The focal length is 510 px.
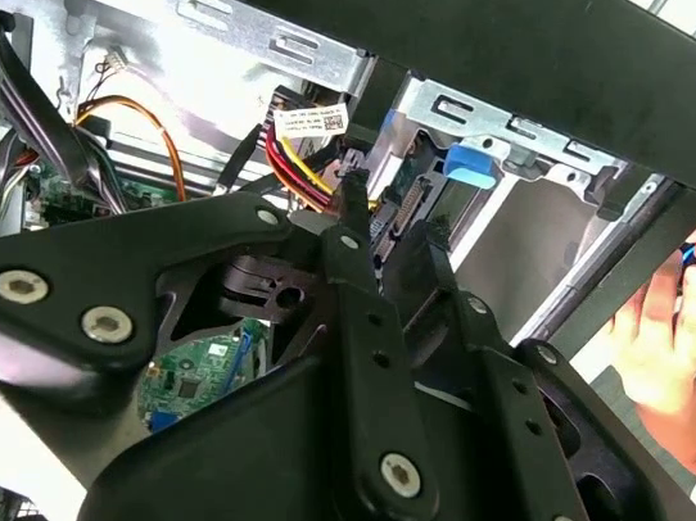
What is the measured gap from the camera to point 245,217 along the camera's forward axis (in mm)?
104

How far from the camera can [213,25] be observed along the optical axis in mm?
119

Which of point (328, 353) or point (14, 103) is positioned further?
point (14, 103)

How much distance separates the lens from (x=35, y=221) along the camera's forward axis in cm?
29.8

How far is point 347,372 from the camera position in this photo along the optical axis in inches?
3.00

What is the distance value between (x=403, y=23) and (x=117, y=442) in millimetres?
108

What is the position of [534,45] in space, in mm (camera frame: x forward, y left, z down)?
(129, -48, -55)

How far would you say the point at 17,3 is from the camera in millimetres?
202

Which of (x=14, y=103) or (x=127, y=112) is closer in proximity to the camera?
(x=14, y=103)

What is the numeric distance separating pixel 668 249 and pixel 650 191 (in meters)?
0.02

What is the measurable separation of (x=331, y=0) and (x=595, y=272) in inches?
5.39

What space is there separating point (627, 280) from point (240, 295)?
0.15m

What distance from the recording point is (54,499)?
6.3cm

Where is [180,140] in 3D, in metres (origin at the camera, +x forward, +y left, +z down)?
(0.309, 0.102, -0.073)

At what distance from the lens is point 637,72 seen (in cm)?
13.7

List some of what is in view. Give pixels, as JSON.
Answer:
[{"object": "held disk wire", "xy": [299, 161]}]

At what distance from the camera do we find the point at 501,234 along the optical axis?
271 millimetres

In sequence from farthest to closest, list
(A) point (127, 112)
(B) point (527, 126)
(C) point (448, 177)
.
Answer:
(A) point (127, 112) → (C) point (448, 177) → (B) point (527, 126)
